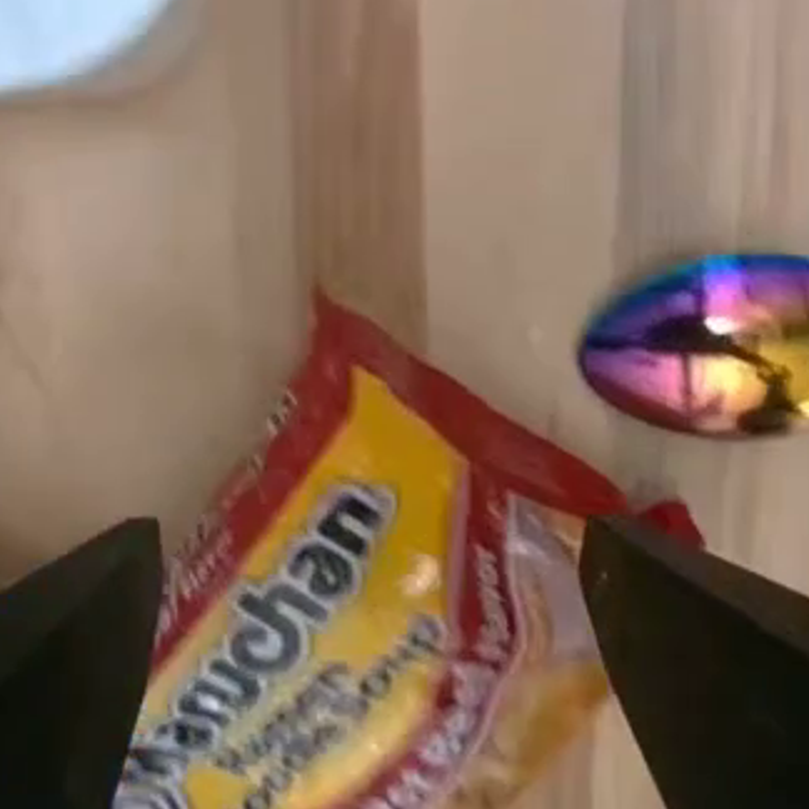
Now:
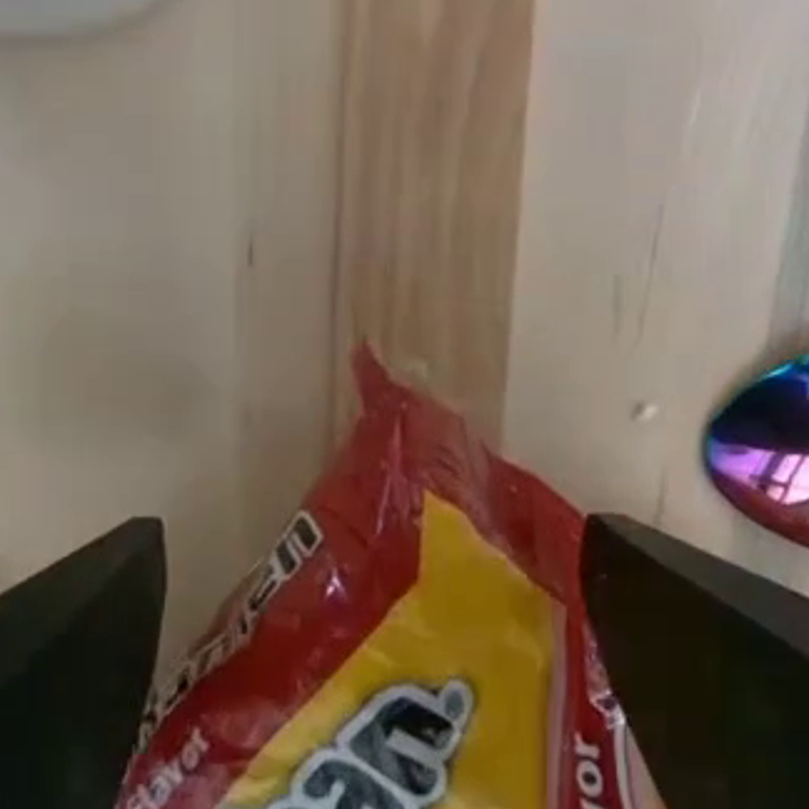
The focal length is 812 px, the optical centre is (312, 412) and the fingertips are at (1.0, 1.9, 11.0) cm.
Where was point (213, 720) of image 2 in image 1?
[235, 525]
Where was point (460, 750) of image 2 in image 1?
[389, 531]
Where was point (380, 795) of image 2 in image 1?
[335, 561]
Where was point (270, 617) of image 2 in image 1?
[268, 457]
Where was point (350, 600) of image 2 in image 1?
[308, 434]
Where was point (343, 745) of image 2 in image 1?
[309, 529]
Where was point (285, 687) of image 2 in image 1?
[270, 494]
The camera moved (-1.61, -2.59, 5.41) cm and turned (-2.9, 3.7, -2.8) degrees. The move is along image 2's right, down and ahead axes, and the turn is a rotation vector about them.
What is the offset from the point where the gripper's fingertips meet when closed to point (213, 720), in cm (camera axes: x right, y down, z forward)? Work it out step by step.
Same point in image 1: (235, 525)
Lens distortion: small
With the camera's turn undone = (235, 525) rotated by (2.9, -3.7, 2.8) degrees = (178, 479)
Parallax in y = 479 - 720 = -241 px
Pixels from centre = 479 - 412 = 67 px
Depth = (focal length × move down - pixels from centre × move ahead) / parallax = (812 × (-2.59) - 67 × 5.41) / (-241) = (-2103.08 - 362.47) / (-241) = -2465.55 / (-241) = 10.2 cm
Right of the camera = (x - centre x) × depth / focal length = (213 - 312) × 10.2 / 812 = -1.2 cm
Down from the camera = (y - centre y) × depth / focal length = (720 - 412) × 10.2 / 812 = 3.9 cm
From the fingertips = (right, down, depth) - fingertips = (-1.2, 3.9, 10.2) - (1.0, 1.9, 11.0) = (-2.2, 2.0, -0.8) cm
Between the fingers? maybe
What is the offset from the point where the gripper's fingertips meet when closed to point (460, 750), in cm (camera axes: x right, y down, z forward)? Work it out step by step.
Same point in image 1: (389, 531)
Lens distortion: small
With the camera's turn undone = (389, 531) rotated by (2.9, -3.7, 2.8) degrees = (331, 491)
Parallax in y = 491 - 750 = -259 px
Pixels from centre = 491 - 412 = 79 px
Depth = (focal length × move down - pixels from centre × move ahead) / parallax = (812 × (-2.59) - 79 × 5.41) / (-259) = (-2103.08 - 427.39) / (-259) = -2530.47 / (-259) = 9.8 cm
Right of the camera = (x - centre x) × depth / focal length = (460 - 312) × 9.8 / 812 = 1.8 cm
Down from the camera = (y - centre y) × depth / focal length = (750 - 412) × 9.8 / 812 = 4.1 cm
From the fingertips = (right, down, depth) - fingertips = (1.8, 4.1, 9.8) - (1.0, 1.9, 11.0) = (0.8, 2.2, -1.2) cm
Between the fingers? maybe
